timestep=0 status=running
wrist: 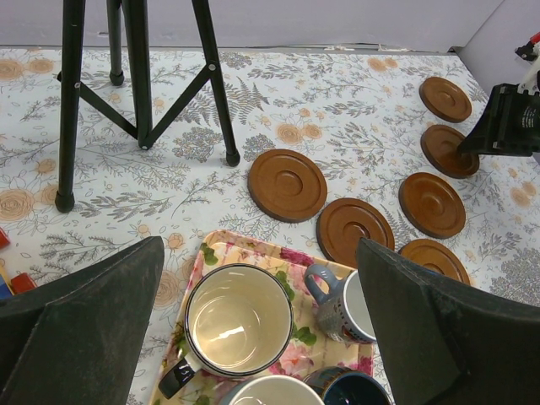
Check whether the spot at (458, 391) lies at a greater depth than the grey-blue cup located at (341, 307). Nope.
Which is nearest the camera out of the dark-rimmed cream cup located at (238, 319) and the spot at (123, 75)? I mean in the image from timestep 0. The dark-rimmed cream cup located at (238, 319).
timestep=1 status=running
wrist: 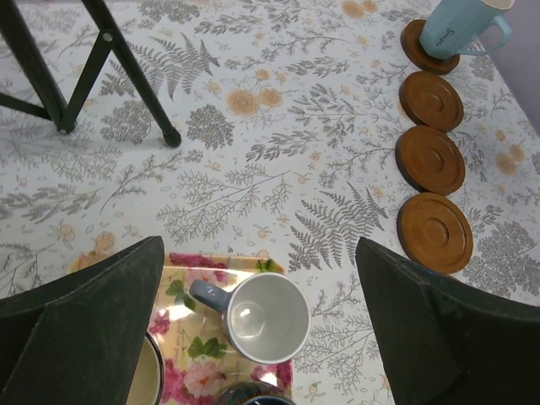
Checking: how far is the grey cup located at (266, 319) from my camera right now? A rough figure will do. 32cm.
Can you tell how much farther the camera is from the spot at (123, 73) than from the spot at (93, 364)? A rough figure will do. 31cm.
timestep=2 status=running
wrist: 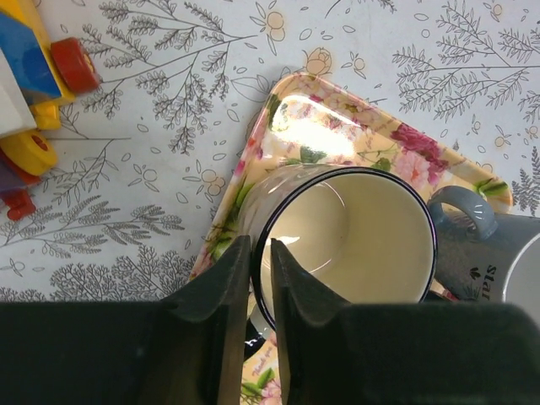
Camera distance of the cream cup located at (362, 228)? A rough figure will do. 20cm.
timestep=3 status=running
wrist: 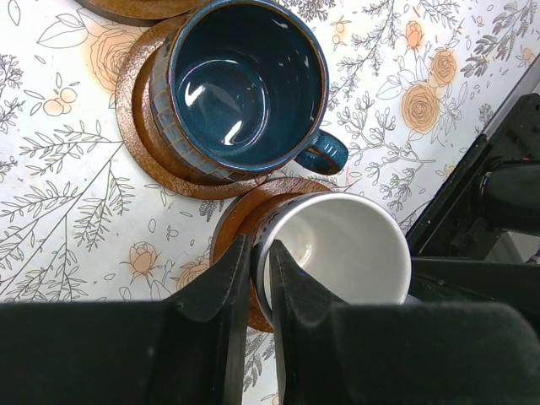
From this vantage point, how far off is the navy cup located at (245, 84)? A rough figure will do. 20cm.
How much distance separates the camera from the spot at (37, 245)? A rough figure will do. 18cm.
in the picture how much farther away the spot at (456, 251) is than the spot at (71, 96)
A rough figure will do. 11cm.
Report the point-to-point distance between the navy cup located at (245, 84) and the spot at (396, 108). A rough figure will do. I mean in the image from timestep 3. 13cm.
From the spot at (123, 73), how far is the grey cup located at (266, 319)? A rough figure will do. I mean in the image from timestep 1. 33cm.
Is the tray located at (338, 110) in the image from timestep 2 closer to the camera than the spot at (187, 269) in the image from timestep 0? Yep.
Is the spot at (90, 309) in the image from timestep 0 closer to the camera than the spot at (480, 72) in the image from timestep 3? Yep.
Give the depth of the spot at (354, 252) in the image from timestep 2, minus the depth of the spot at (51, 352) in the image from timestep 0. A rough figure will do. 13cm.
